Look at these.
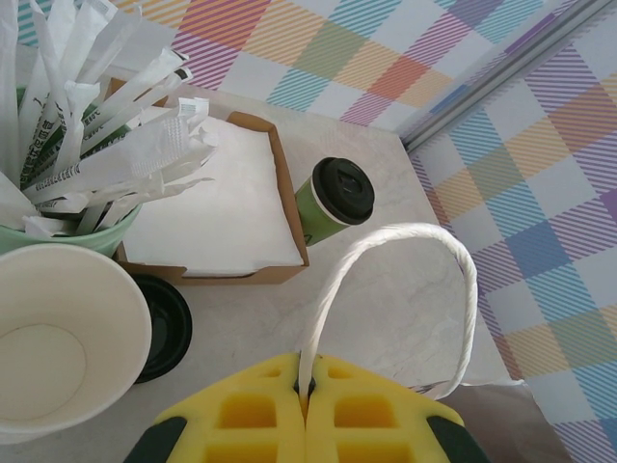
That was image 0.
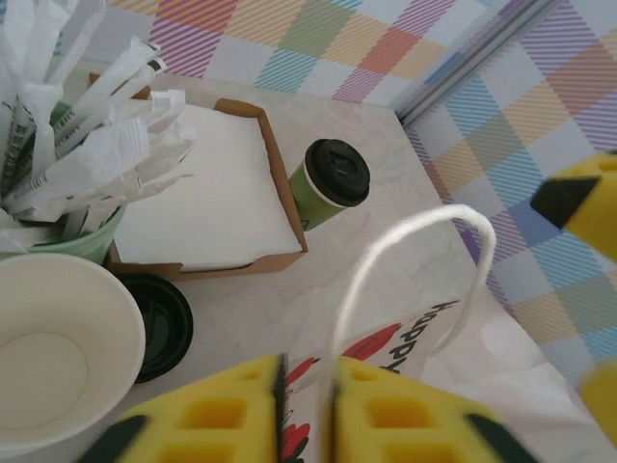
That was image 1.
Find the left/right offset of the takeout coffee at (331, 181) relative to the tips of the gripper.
31 mm right.
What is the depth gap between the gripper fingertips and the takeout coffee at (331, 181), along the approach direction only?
327 mm.
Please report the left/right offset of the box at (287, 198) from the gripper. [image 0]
19 mm left.
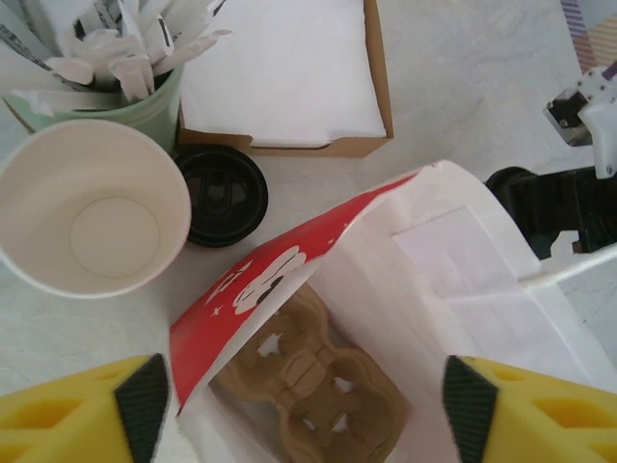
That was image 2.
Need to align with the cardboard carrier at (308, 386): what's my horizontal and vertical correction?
5 mm right and 192 mm down.
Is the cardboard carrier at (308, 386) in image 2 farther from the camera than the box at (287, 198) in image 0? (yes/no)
No.
